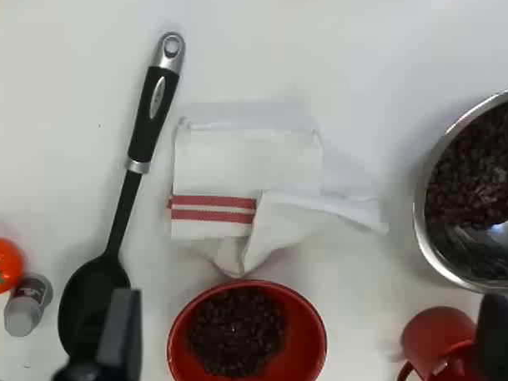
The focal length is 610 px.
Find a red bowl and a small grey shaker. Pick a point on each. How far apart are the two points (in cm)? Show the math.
Red bowl: at (300, 368), depth ~ 60.4 cm
Small grey shaker: at (27, 307), depth ~ 59.6 cm
Gap in the image plane ~ 27.5 cm
Depth gap = 60.4 - 59.6 = 0.8 cm
Total distance = sqrt(gap in the image plane**2 + depth gap**2) = sqrt(27.5**2 + 0.8**2) = 27.5 cm
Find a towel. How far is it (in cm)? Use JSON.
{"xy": [246, 159], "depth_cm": 55.0}
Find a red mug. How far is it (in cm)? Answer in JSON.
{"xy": [436, 333], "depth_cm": 58.1}
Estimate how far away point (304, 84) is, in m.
0.560
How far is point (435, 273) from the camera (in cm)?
61.0
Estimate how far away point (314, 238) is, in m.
0.603
